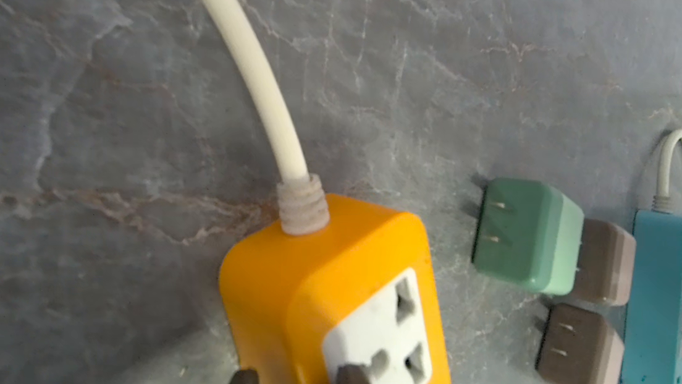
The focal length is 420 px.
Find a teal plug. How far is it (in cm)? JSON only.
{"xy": [530, 222], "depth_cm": 17.1}
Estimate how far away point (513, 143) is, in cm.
20.4
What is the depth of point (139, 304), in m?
0.10
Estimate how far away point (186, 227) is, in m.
0.11
